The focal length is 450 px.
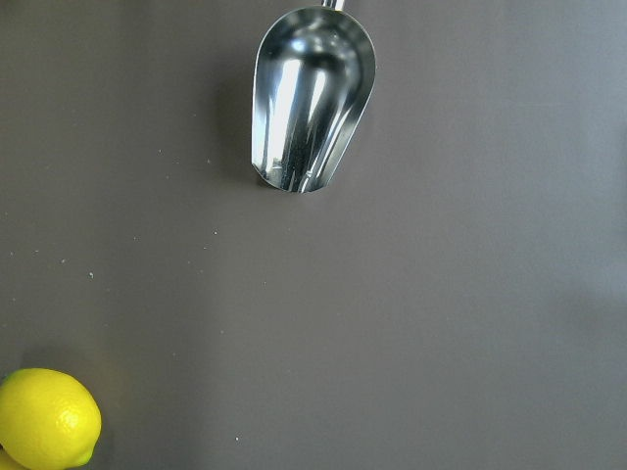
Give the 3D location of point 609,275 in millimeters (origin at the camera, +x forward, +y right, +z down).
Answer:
(407, 266, 38)

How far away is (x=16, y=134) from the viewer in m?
0.393

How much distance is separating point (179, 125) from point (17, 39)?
161mm

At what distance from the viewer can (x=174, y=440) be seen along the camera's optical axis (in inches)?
15.47

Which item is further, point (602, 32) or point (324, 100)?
point (602, 32)

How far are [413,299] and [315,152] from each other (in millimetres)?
155

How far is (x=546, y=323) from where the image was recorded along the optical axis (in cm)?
40.4

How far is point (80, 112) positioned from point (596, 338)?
1.638 ft

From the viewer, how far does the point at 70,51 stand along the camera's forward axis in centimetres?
39.6

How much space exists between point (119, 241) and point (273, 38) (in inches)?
8.49

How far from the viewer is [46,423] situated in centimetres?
33.7

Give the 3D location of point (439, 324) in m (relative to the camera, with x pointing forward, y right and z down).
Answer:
(0.402, 0.110, 0.081)

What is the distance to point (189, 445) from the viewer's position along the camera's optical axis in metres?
0.393

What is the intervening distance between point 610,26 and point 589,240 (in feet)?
0.644

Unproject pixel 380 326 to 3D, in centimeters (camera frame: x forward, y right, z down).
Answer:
(40.0, 5.8, 8.2)

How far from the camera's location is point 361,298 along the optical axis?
0.400m

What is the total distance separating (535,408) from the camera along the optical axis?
403 millimetres

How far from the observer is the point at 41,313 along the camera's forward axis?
15.41 inches

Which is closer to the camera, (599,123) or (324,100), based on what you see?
(324,100)

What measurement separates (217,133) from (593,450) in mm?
439
